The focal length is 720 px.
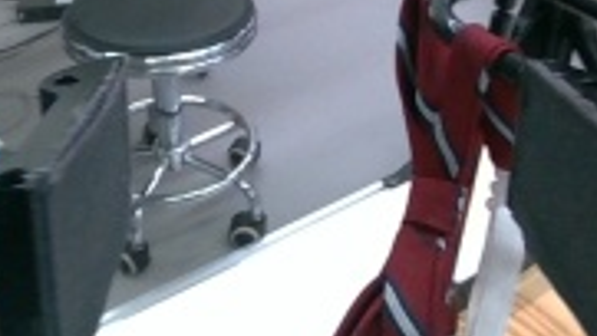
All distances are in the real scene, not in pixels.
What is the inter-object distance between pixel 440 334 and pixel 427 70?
2.89 inches

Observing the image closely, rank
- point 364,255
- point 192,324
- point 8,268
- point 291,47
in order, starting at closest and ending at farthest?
point 8,268 → point 192,324 → point 364,255 → point 291,47

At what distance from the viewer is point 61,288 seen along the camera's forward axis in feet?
0.248

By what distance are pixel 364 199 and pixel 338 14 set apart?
1.704 meters

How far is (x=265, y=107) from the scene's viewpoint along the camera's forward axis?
169.3 centimetres

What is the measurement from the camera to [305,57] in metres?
1.883

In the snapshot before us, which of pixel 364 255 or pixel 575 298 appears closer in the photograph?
pixel 575 298

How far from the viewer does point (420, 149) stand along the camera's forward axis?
0.218 metres

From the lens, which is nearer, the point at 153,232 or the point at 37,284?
the point at 37,284

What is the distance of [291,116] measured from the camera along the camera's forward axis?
1671 mm

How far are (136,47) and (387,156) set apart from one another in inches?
27.34

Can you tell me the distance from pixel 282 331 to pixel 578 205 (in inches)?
11.17

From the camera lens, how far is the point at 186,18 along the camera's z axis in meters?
1.106

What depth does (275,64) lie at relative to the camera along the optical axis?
1.862 metres

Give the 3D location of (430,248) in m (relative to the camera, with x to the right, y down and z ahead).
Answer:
(0.037, 0.022, 0.212)

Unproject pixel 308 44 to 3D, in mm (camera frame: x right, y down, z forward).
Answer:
(25, -340, 1937)

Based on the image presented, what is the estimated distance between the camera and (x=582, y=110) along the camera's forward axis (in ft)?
0.293
